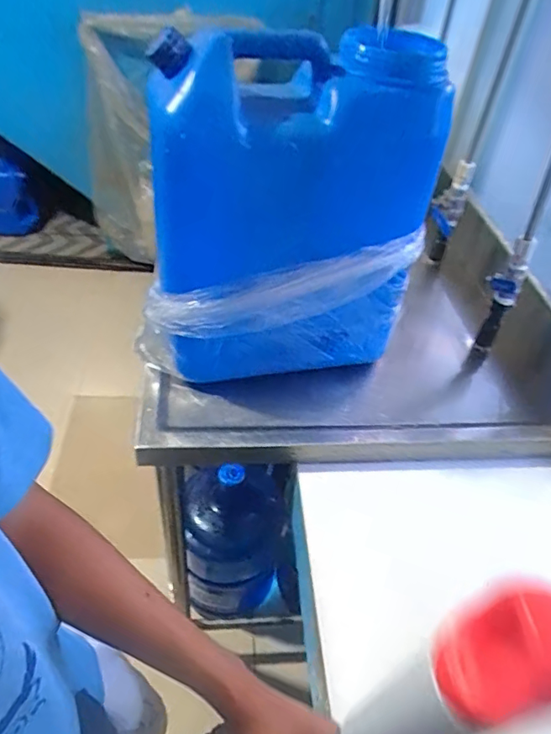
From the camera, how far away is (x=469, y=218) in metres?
0.914

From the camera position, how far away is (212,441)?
663 millimetres

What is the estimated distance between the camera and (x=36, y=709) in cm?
34.6

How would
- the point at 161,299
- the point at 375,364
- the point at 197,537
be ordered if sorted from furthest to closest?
the point at 197,537 > the point at 375,364 > the point at 161,299

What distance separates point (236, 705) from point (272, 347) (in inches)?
15.77

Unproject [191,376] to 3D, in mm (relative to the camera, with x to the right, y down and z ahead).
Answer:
(-114, 13, 718)

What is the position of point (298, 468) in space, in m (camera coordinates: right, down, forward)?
(0.031, 0.135, 0.700)

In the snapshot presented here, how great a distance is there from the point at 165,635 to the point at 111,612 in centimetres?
4.8

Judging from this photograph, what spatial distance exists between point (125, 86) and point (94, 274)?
2.525ft

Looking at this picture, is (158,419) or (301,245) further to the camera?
(158,419)

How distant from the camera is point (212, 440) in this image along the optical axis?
66.4 centimetres

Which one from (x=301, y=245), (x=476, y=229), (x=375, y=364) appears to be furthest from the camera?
(x=476, y=229)

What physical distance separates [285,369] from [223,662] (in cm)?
38.3

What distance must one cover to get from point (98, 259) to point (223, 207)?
1773mm

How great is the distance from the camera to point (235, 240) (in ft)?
1.901

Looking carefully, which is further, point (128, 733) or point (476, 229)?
point (476, 229)

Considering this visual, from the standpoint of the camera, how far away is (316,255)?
0.604 m

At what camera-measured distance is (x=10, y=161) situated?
7.125ft

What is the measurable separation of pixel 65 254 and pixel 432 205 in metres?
1.747

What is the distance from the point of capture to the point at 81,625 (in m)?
0.437

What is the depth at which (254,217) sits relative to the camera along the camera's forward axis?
567 millimetres

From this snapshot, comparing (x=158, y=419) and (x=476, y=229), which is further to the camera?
(x=476, y=229)

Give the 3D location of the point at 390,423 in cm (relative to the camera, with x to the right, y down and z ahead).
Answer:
(15.5, 7.6, 70.8)
